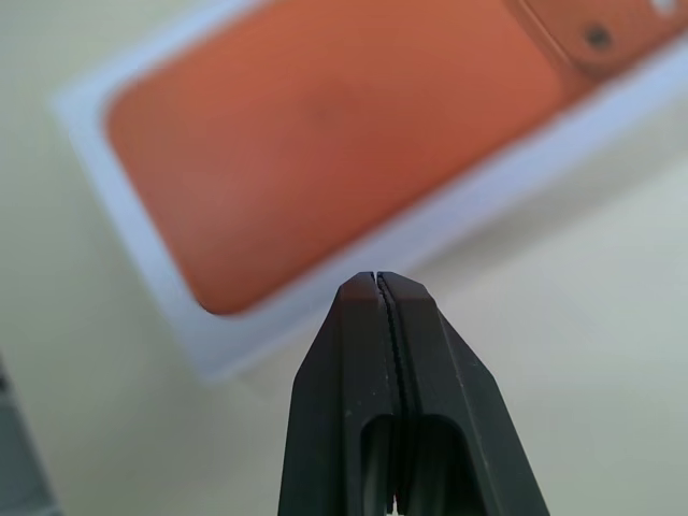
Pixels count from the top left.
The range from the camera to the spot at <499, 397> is 6.4 centimetres.
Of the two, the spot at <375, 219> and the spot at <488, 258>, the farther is the spot at <488, 258>.
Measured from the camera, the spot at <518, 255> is 14.2 centimetres away.
